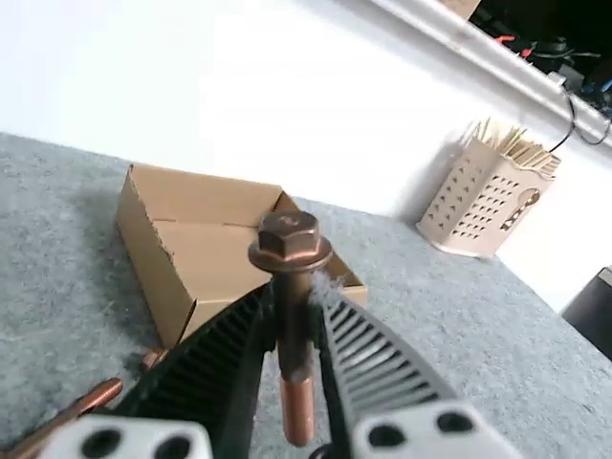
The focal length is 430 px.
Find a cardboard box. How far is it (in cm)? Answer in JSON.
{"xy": [187, 225], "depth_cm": 39.8}
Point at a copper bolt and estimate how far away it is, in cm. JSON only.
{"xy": [290, 249], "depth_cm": 10.9}
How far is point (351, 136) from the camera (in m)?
0.553
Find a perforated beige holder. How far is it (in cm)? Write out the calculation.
Position in the image: (485, 196)
Opposite edges: (453, 253), (511, 159)
Span in pixels = √((511 − 453)² + (253 − 159)²) = 110 px
Physical span ≈ 15.7 cm
Distance = focal length × physical span ÷ span in pixels = 430 × 15.7 ÷ 110 = 61.4 cm
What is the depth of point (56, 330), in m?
0.249
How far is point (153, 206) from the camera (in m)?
0.371
